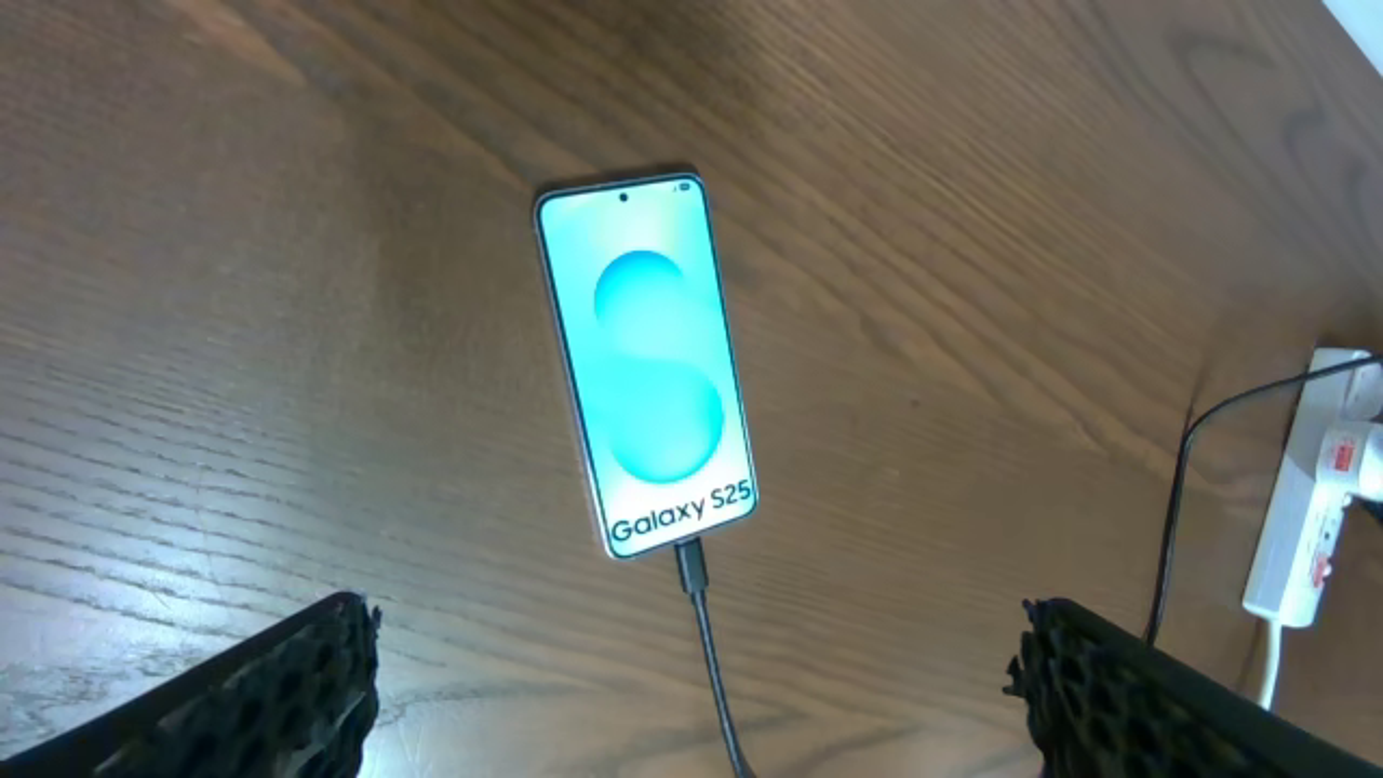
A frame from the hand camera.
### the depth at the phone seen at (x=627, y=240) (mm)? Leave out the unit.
269

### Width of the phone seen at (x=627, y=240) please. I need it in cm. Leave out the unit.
6.9

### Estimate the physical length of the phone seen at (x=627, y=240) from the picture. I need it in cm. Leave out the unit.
14.4

